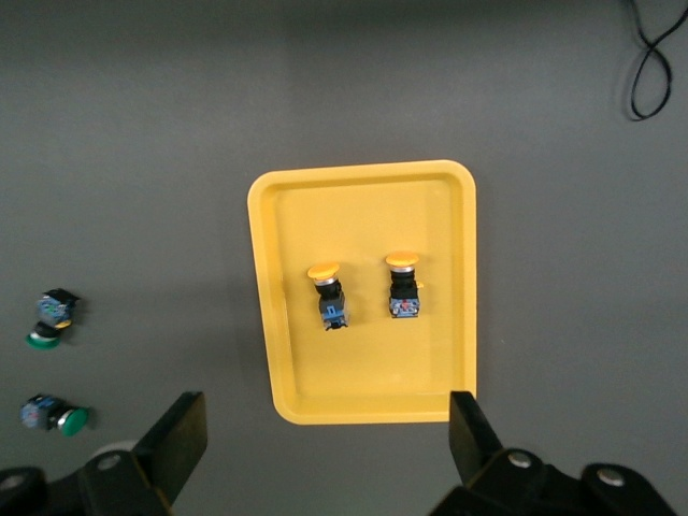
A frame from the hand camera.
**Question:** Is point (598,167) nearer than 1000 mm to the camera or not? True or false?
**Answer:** True

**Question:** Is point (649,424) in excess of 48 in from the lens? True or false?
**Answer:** False

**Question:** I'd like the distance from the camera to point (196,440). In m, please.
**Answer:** Around 0.143 m

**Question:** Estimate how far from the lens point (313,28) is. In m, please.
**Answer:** Around 0.471 m

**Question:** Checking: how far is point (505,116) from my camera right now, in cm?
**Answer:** Around 47.7 cm

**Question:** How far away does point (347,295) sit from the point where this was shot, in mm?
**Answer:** Around 542 mm

